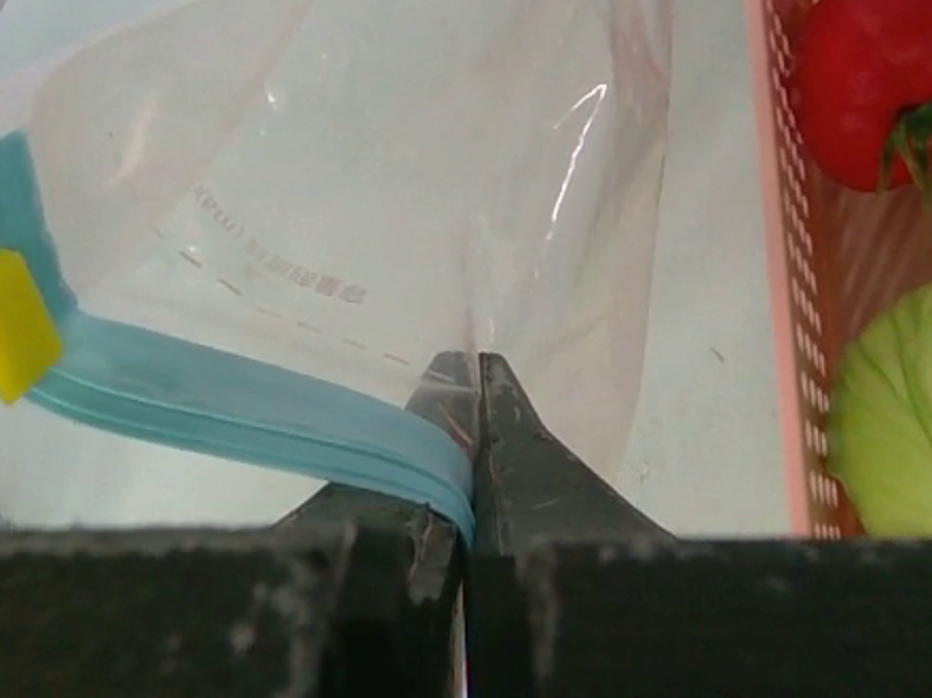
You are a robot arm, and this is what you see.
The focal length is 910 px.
Query: Is it false that the pink basket at [780, 180] sits left of the photo's centre?
Result: Yes
Query: If the tomato at [918, 56] were slid right in the camera's view with the gripper held still, would the two get closer?
Result: No
